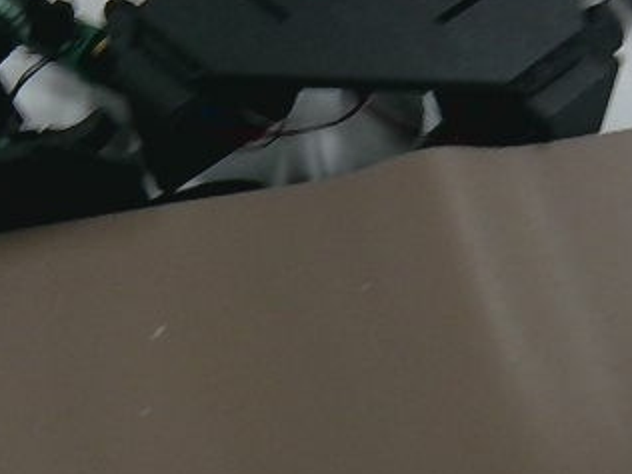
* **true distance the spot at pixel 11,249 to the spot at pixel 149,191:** 8cm.
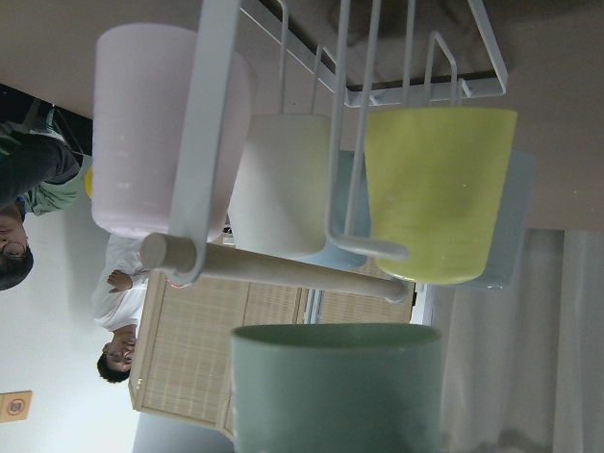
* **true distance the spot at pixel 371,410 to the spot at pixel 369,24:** 26cm.
